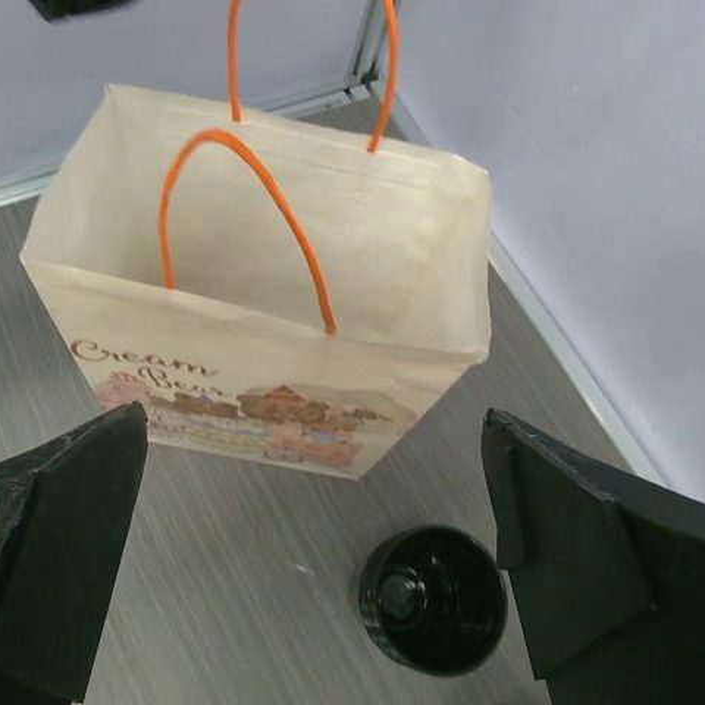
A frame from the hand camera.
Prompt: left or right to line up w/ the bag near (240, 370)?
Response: left

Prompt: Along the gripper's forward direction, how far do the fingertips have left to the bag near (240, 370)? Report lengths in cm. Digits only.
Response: 11.1

